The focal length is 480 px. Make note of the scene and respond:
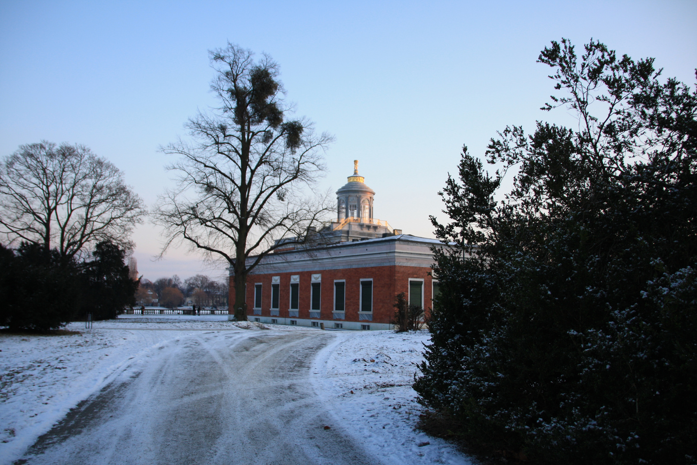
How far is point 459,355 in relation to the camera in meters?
6.05

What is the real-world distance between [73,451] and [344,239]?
4225cm

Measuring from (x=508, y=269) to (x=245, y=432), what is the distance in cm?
394

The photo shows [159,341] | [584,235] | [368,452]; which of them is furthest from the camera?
[159,341]

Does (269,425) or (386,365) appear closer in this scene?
(269,425)

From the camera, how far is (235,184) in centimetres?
2862

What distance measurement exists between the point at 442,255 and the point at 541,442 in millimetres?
2838

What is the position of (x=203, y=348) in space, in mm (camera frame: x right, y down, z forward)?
(-4494, 3588, 14859)

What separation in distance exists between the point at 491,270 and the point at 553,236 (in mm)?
1688

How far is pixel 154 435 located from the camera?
6125 mm

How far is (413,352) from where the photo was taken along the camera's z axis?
14.1 metres

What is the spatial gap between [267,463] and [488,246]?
3.79 metres

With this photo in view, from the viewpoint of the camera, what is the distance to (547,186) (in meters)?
5.79

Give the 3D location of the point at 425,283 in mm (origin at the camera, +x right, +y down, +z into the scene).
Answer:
(5363, 3540, 33344)

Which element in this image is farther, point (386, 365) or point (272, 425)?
point (386, 365)

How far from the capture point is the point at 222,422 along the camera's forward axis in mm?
6746

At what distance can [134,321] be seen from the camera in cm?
3247

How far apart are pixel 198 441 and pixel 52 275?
15104mm

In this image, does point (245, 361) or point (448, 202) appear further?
point (245, 361)

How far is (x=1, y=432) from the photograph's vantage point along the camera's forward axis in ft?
20.2

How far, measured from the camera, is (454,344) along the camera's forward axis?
20.1 ft

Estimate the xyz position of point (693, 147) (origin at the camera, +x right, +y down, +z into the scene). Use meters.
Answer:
(3.19, -0.79, 4.44)

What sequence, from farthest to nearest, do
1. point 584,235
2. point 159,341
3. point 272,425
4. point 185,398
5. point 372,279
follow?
point 372,279, point 159,341, point 185,398, point 272,425, point 584,235
